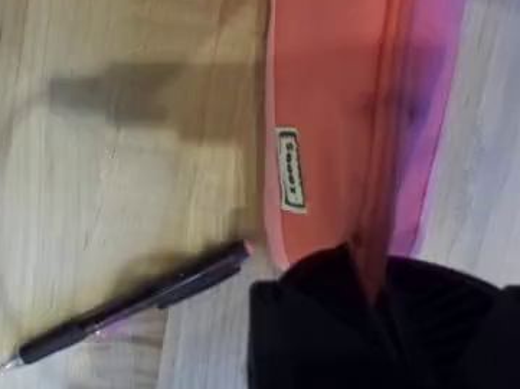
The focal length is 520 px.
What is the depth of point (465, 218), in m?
0.274
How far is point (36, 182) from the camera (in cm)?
26.5
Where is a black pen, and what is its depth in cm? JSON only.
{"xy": [212, 267], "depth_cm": 26.5}
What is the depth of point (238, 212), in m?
0.271
